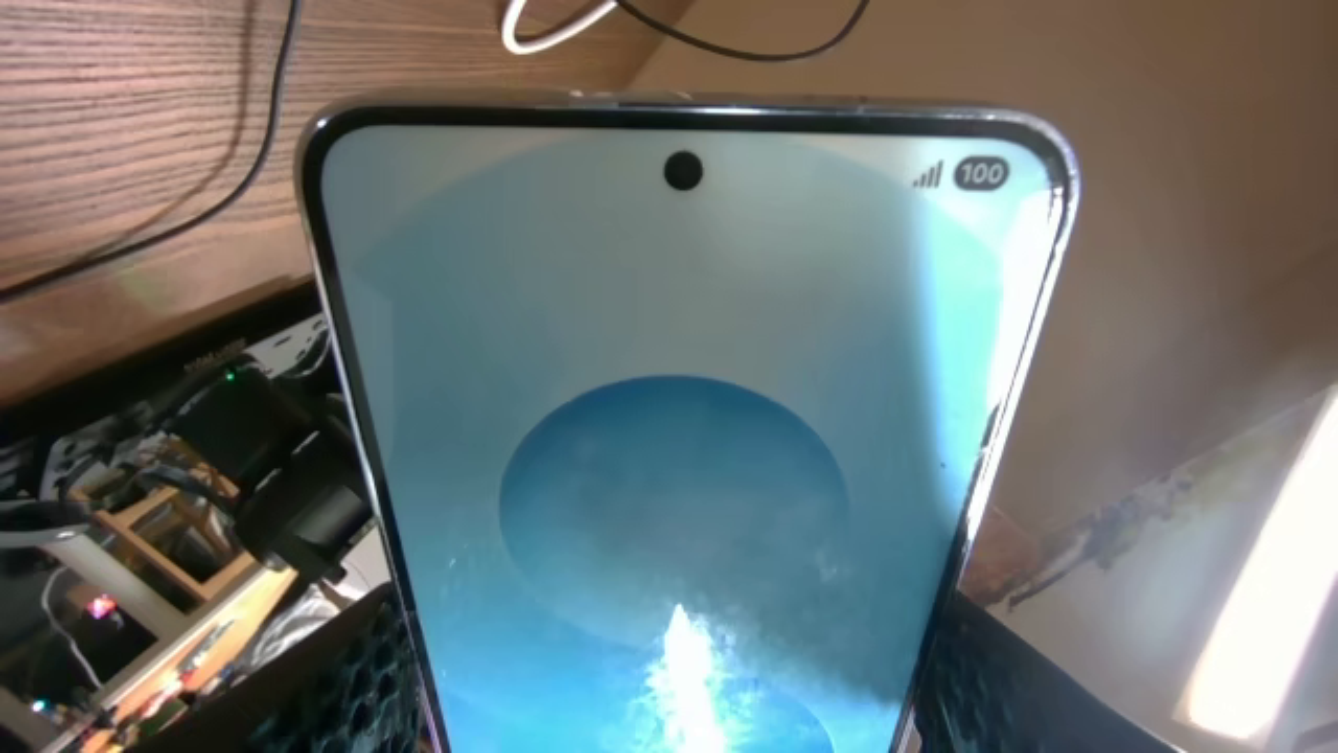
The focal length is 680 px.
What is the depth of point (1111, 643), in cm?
227.1
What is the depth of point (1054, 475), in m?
0.827
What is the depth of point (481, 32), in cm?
42.5
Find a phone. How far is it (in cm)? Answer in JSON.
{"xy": [684, 304], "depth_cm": 6.7}
